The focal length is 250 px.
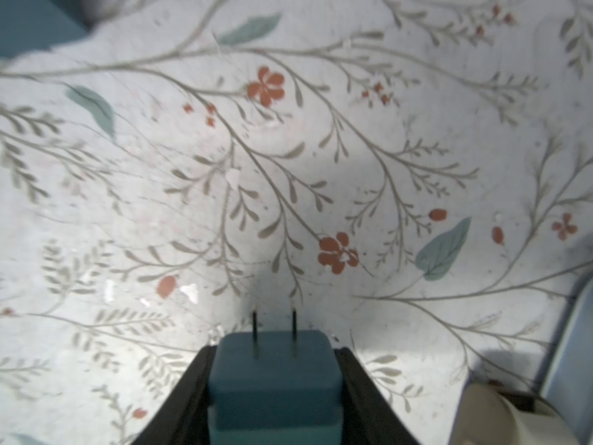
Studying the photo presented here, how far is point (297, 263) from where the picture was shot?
11.7 cm

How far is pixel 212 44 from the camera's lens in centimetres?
10.3

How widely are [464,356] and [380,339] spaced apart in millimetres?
44

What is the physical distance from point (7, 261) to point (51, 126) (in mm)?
60

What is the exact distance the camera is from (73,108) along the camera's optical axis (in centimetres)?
9.9

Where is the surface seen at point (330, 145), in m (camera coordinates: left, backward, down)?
(-0.015, -0.113, -0.032)

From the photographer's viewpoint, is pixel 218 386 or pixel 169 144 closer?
pixel 218 386

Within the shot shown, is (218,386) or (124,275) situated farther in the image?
(124,275)

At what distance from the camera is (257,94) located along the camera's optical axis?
107mm

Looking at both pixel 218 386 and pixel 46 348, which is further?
pixel 46 348

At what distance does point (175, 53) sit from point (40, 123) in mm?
64

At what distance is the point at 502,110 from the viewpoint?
0.390 ft

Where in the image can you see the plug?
[272, 385]

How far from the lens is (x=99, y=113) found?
10.1cm

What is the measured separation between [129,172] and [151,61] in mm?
44

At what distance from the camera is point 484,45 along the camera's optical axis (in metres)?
0.115

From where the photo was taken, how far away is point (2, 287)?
104 mm

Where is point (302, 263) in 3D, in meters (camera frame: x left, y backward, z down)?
(-0.003, -0.117, 0.018)
